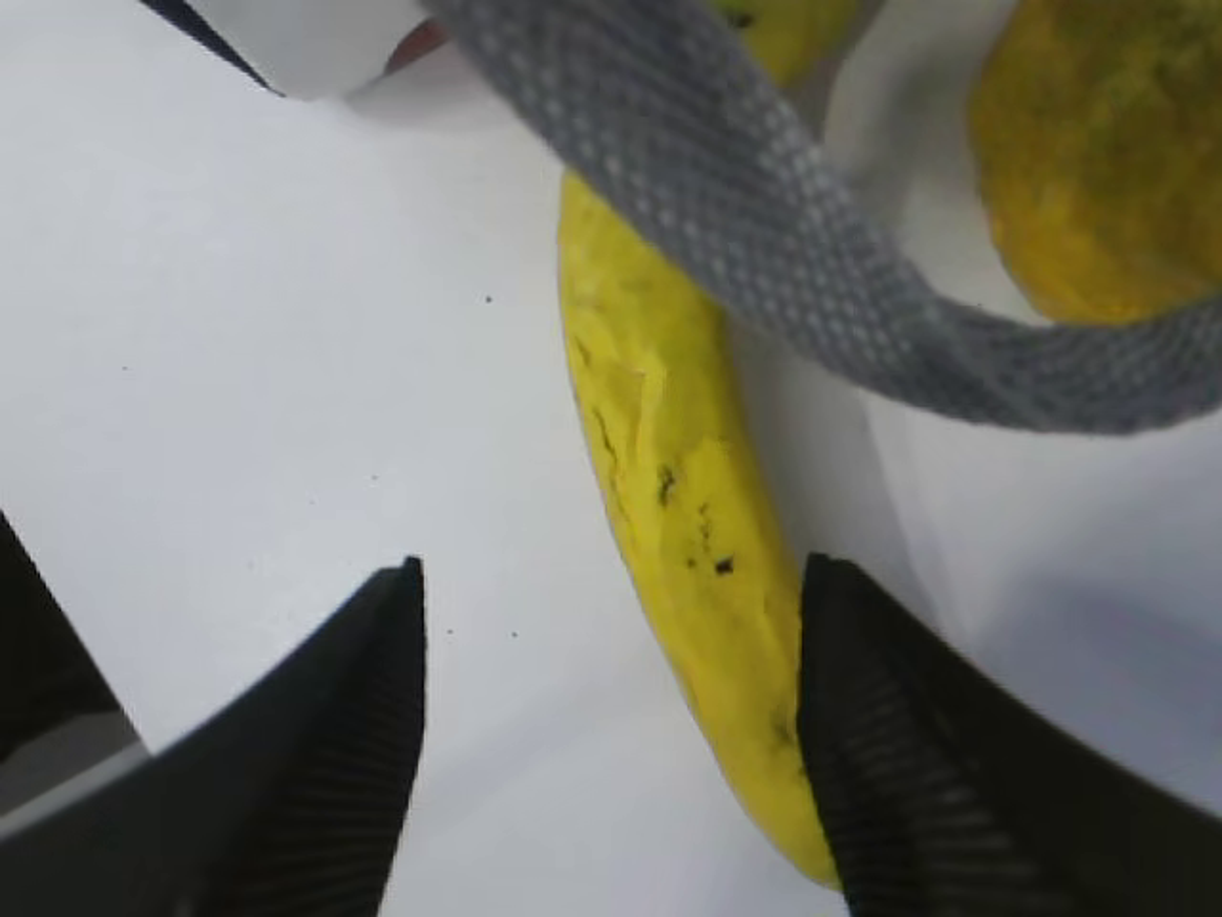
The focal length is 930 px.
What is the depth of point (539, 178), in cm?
21.8
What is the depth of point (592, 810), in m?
0.239
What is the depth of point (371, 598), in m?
0.104
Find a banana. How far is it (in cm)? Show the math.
Location: (690, 507)
Opposite edges: (623, 552), (771, 507)
Span in the image = √((771 − 623)² + (552 − 507)²) = 155 px
Real span ≈ 2.7 cm
Distance = focal length × real span / span in the image = 930 × 2.7 / 155 = 16.2 cm
